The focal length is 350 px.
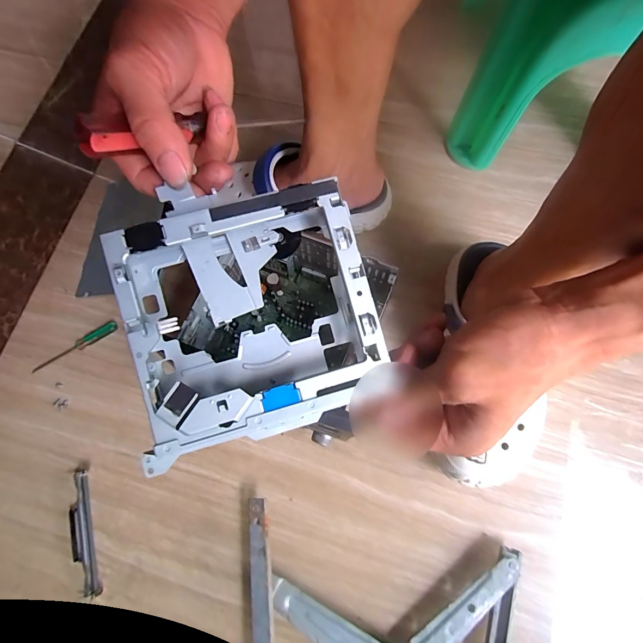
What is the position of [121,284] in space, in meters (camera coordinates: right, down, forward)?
(-0.110, -0.020, 0.190)

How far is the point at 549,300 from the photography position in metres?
0.195

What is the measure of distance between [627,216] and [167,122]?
0.871 feet

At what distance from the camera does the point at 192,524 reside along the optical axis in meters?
0.395

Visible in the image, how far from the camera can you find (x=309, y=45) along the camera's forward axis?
10.29 inches

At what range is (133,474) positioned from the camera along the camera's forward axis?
0.410 m

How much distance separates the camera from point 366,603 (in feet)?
1.208

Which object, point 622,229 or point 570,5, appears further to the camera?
point 570,5

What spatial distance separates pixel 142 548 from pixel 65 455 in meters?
0.147

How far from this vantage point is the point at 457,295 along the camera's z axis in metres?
0.395

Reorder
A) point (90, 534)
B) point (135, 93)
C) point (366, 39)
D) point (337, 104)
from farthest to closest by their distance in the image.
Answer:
point (90, 534) → point (337, 104) → point (366, 39) → point (135, 93)

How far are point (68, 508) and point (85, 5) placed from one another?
1.229 meters

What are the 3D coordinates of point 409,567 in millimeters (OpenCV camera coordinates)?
(97, 269, 378)

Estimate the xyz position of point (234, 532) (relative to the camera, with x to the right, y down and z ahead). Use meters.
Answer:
(-0.097, 0.237, 0.387)

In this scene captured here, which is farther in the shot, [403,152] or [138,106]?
[403,152]

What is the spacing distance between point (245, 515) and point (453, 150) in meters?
0.562

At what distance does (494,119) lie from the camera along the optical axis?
1.493 ft

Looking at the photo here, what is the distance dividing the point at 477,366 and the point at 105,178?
589mm

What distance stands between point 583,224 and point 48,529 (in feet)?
1.955

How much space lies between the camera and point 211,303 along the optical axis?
0.680ft

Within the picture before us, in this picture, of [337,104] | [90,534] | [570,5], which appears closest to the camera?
[337,104]

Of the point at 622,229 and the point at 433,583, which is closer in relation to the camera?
the point at 622,229

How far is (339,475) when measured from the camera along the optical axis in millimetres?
402
